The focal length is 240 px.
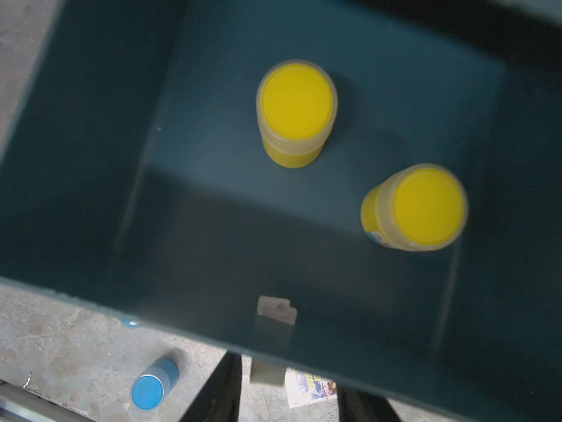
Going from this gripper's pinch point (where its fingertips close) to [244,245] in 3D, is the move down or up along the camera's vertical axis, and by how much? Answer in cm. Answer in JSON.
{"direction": "up", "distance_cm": 3.5}

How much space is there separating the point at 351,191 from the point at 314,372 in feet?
0.317

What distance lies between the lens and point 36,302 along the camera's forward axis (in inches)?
10.59

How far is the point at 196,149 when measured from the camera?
0.476ft

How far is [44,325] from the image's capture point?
26.6 cm

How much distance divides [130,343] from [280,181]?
256 millimetres

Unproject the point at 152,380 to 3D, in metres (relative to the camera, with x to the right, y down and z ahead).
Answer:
(-0.130, 0.161, 0.239)

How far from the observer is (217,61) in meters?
0.146

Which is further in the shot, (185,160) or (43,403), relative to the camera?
(43,403)

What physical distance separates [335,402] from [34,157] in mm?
310

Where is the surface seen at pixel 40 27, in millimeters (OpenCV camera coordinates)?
(-299, -213, 316)

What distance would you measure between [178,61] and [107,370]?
0.299 m

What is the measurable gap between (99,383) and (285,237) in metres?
0.279

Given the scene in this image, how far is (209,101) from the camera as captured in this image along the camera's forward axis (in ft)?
0.479

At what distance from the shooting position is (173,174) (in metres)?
0.145

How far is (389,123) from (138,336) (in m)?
0.311

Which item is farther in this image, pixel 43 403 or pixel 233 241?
pixel 43 403

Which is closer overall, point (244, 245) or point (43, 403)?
point (244, 245)

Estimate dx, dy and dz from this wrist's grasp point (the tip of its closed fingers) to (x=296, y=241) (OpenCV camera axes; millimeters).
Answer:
(6, -37, 52)

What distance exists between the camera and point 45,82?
0.091 metres

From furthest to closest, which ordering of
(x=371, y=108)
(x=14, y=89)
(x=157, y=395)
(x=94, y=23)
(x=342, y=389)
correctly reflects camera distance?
(x=14, y=89) → (x=157, y=395) → (x=371, y=108) → (x=94, y=23) → (x=342, y=389)

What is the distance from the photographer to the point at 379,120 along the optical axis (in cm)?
13.8

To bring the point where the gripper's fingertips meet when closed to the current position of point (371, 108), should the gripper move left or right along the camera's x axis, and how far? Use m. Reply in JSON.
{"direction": "right", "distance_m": 0.049}

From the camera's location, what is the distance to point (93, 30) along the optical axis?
0.338 ft

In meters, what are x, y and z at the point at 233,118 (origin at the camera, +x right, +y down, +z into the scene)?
(-0.028, -0.051, 0.145)

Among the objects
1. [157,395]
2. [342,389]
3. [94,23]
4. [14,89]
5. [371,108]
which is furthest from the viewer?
[14,89]

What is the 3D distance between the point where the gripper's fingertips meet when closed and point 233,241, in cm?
7.1
